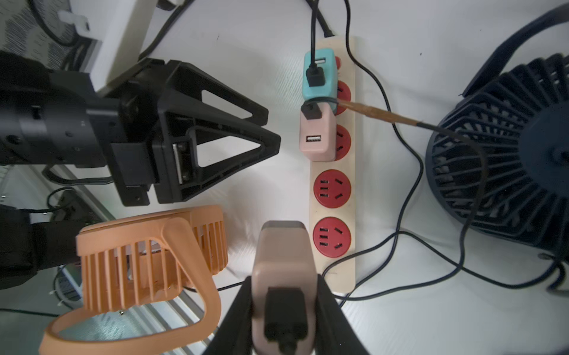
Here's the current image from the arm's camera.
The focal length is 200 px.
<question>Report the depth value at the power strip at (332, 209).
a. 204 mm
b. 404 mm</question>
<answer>a</answer>
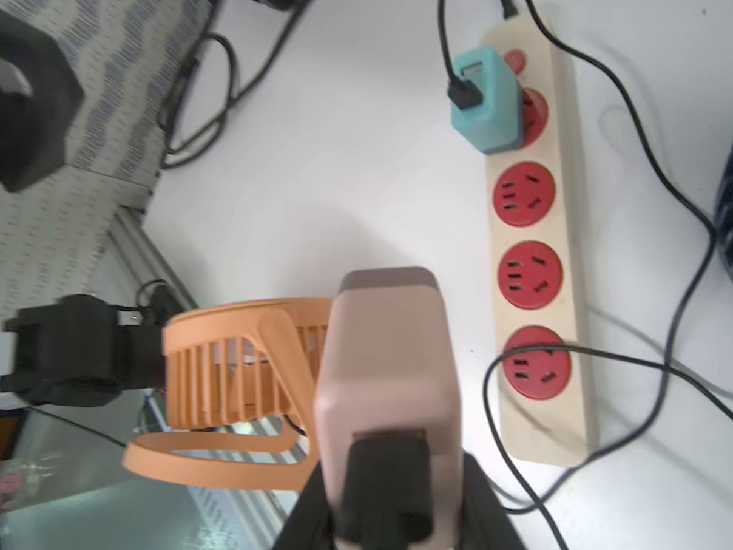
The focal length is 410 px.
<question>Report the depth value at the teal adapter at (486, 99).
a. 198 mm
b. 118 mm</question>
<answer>a</answer>
